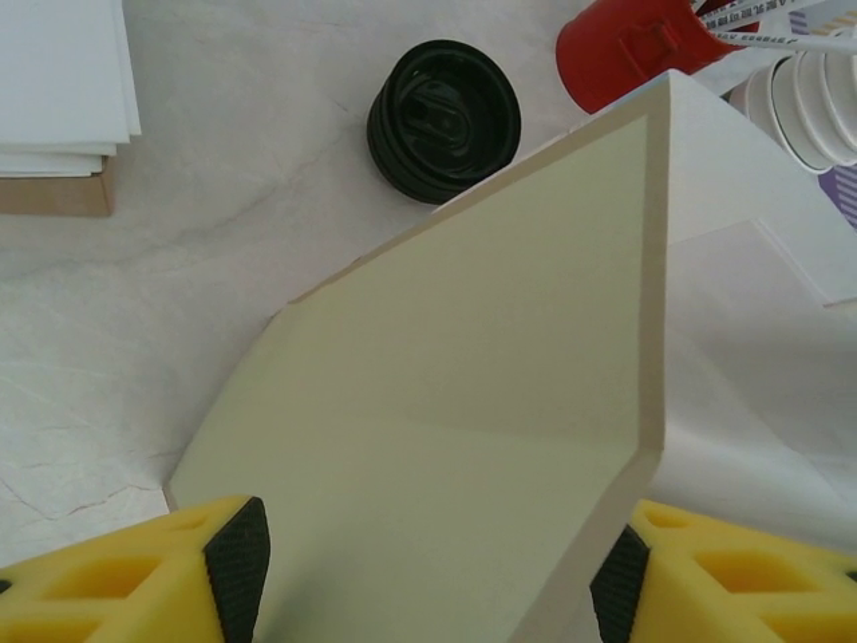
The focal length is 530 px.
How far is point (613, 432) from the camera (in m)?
0.061
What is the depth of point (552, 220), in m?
0.089
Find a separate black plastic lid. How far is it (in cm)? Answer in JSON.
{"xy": [445, 119], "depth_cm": 33.1}
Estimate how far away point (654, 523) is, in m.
0.078
